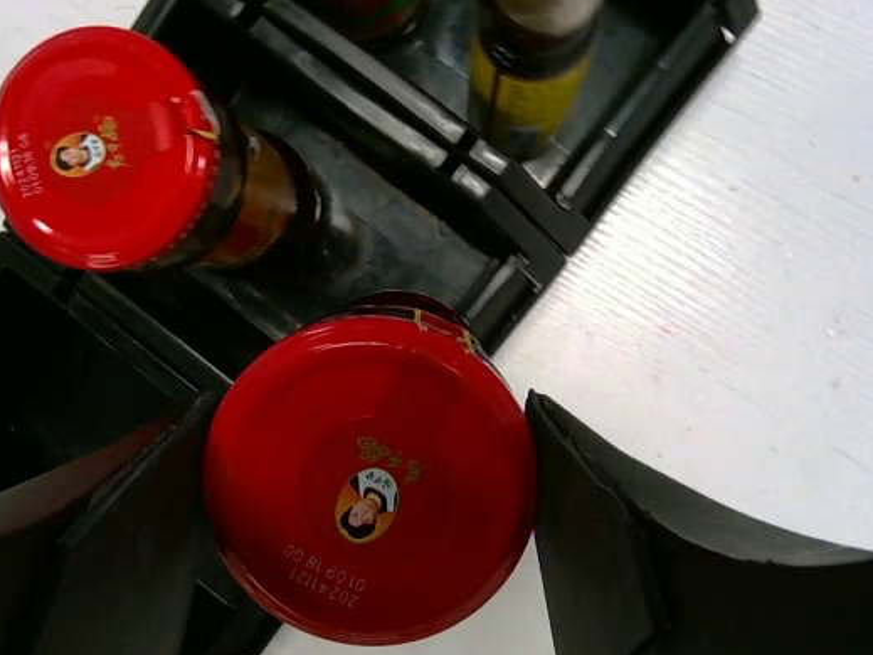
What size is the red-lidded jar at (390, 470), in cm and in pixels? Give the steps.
Physical size ~ 6.3 cm
Edges: (222, 555), (518, 407)
Apparent size = sqrt((518 - 222)**2 + (555 - 407)**2) = 331 px
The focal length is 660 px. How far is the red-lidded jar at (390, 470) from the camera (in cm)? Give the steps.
Depth = focal length * physical size / apparent size = 660 * 6.3 / 331 = 12.6 cm
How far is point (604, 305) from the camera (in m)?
0.297
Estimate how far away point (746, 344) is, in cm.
29.1
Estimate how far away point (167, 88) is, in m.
0.174
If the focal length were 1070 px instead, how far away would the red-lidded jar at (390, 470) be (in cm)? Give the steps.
Depth = focal length * physical size / apparent size = 1070 * 6.3 / 331 = 20.4 cm
